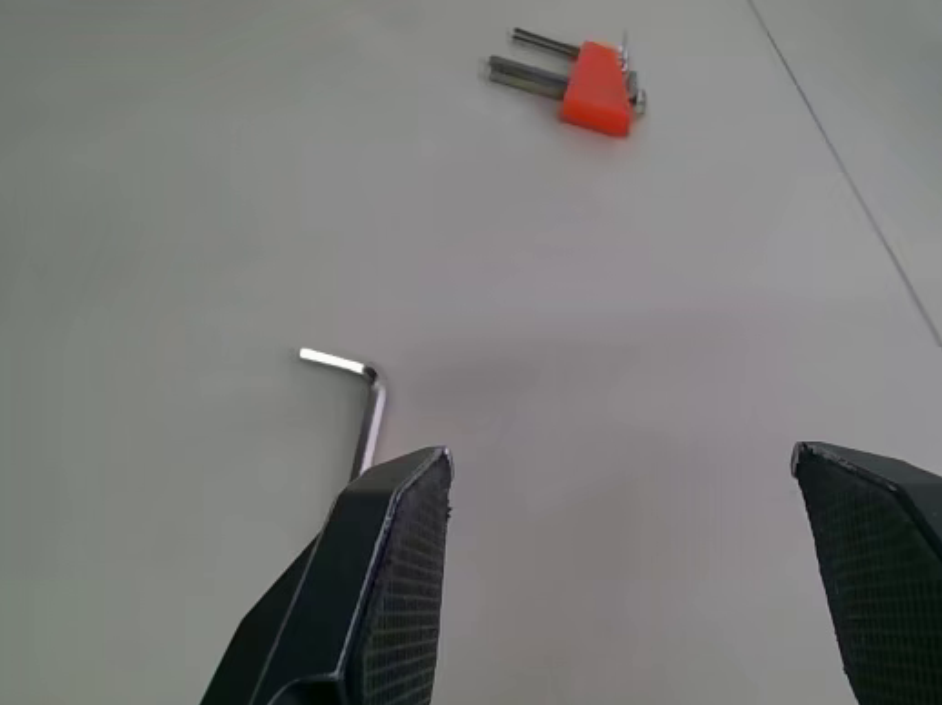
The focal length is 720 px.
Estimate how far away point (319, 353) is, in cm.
22.8
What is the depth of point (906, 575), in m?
0.071
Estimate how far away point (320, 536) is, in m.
0.071
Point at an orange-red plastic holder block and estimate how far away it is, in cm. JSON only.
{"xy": [597, 106], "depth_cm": 30.6}
